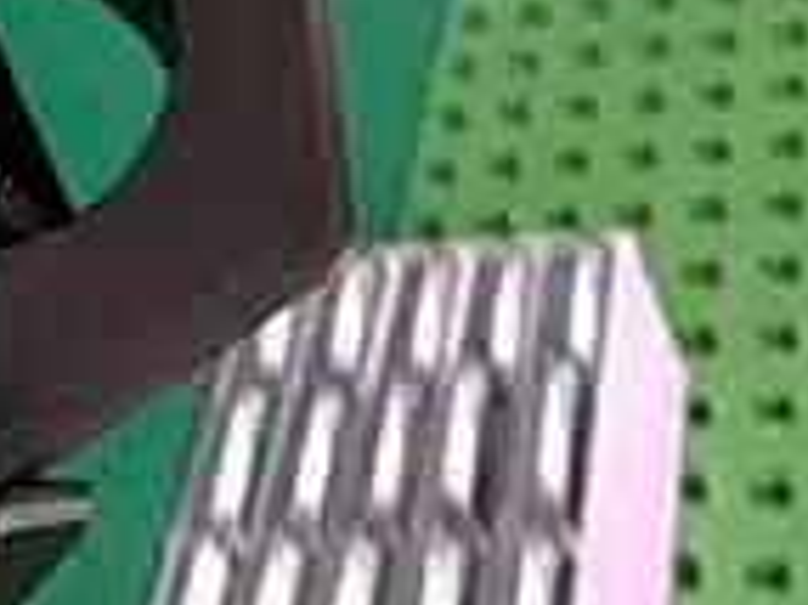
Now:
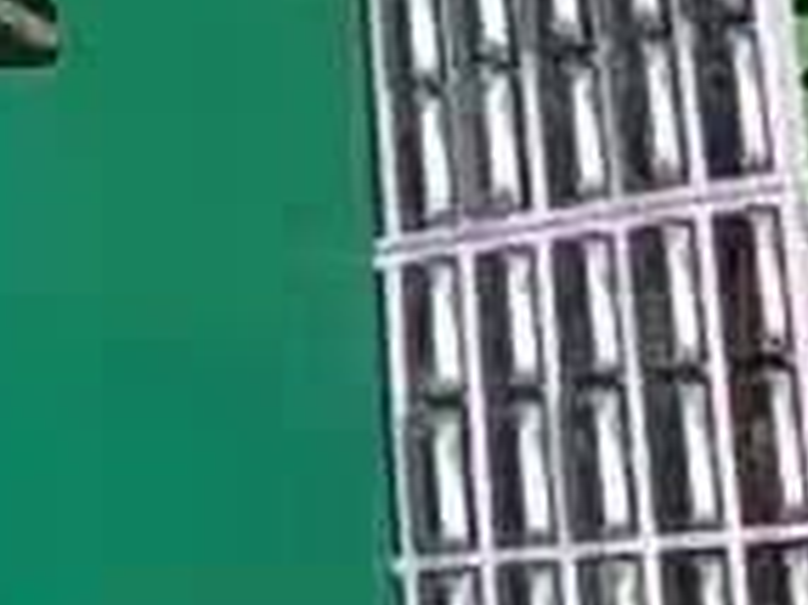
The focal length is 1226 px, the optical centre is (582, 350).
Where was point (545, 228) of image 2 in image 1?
out of view
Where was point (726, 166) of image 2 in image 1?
out of view
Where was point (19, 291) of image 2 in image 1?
out of view
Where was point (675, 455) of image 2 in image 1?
out of view
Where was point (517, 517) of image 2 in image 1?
out of view
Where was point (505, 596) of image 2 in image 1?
out of view
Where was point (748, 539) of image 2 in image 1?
out of view
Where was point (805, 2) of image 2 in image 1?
out of view
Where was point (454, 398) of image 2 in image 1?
out of view
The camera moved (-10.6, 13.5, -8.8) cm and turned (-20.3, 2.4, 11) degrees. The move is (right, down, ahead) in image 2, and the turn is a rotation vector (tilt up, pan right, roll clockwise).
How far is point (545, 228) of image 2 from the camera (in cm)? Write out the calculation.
Match in image 1: out of view, so can't triangulate
Estimated depth ≈ 62.5 cm
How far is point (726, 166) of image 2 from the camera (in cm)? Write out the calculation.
Match in image 1: out of view, so can't triangulate
Estimated depth ≈ 60.6 cm
